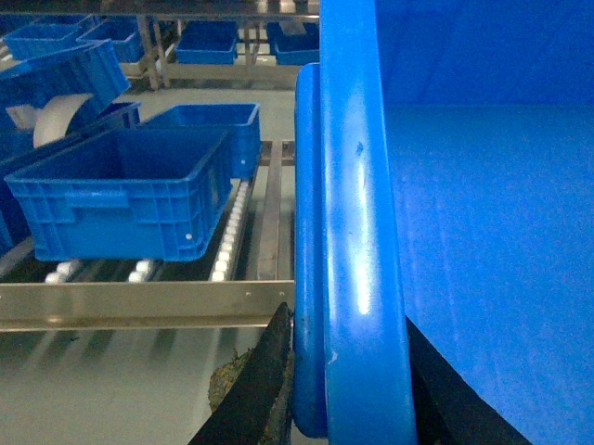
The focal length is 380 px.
how far behind pixel <484, 407>, depth-wise, is pixel <471, 284>? Reply in plain English. -> Estimated 7.0 inches.
Depth reading at the blue box at <131, 189>? Reply in plain English. -> I'd estimate 25.5 inches.
Compute the norm of the vector from pixel <471, 284> to the blue box at <131, 189>. Reply in plain English. -> About 23.1 inches apart.
need distance pixel <402, 186> to pixel <69, 111>
Reply in plain English. -> ~38.7 inches
How much farther away does pixel <69, 111> sit than pixel <402, 186>? Reply in plain English. -> About 26.5 inches further away.
Pixel <543, 392> and pixel <89, 77>: which one is nearer to the camera? Reply in plain English. -> Pixel <543, 392> is in front.
please estimate depth for pixel <126, 148>
Reply in plain English. -> Close to 39.4 inches.
Q: distance between pixel <543, 392> and pixel <126, 148>? Reply in plain English. -> Approximately 41.2 inches.
